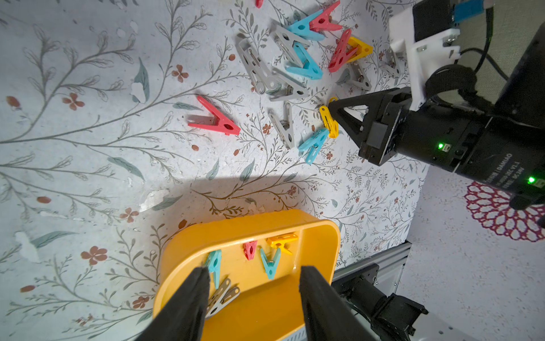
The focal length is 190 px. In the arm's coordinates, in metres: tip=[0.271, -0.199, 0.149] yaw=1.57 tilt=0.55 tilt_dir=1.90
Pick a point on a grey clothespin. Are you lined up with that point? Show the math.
Grey clothespin: at (262, 77)
Where the gripper would land: (195, 181)
Error right in the image ≈ 0.075 m
Error up in the image ≈ 0.104 m
Image right, in the arm's axes = (cos(yaw), sin(yaw)) = (cos(1.57), sin(1.57)) = (0.001, 1.000)
Image up, in the arm's axes = (-sin(yaw), cos(yaw)) = (-1.000, 0.001)
Move = error right · image right + error up · image up = 0.075 · (0.001, 1.000) + 0.104 · (-1.000, 0.001) = (-0.104, 0.075) m
New position = tip + move = (0.271, -0.199) + (-0.104, 0.075) = (0.167, -0.124) m
Distance to move = √((-0.104)² + 0.075²) = 0.128 m
Lined up (within 0.02 m)? 0.128 ≥ 0.02, so no
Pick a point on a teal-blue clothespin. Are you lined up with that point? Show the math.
Teal-blue clothespin: at (315, 142)
Where the gripper would land: (195, 181)
Error right in the image ≈ 0.174 m
Error up in the image ≈ 0.028 m
Image right, in the arm's axes = (cos(yaw), sin(yaw)) = (cos(1.57), sin(1.57)) = (0.001, 1.000)
Image up, in the arm's axes = (-sin(yaw), cos(yaw)) = (-1.000, 0.001)
Move = error right · image right + error up · image up = 0.174 · (0.001, 1.000) + 0.028 · (-1.000, 0.001) = (-0.028, 0.174) m
New position = tip + move = (0.271, -0.199) + (-0.028, 0.174) = (0.243, -0.025) m
Distance to move = √((-0.028)² + 0.174²) = 0.176 m
Lined up (within 0.02 m)? 0.176 ≥ 0.02, so no
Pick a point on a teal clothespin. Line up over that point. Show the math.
Teal clothespin: at (311, 71)
Where the gripper would land: (195, 181)
Error right in the image ≈ 0.156 m
Error up in the image ≈ 0.117 m
Image right, in the arm's axes = (cos(yaw), sin(yaw)) = (cos(1.57), sin(1.57)) = (0.001, 1.000)
Image up, in the arm's axes = (-sin(yaw), cos(yaw)) = (-1.000, 0.001)
Move = error right · image right + error up · image up = 0.156 · (0.001, 1.000) + 0.117 · (-1.000, 0.001) = (-0.117, 0.156) m
New position = tip + move = (0.271, -0.199) + (-0.117, 0.156) = (0.154, -0.043) m
Distance to move = √((-0.117)² + 0.156²) = 0.195 m
Lined up to begin with (within 0.02 m)? 0.195 ≥ 0.02, so no
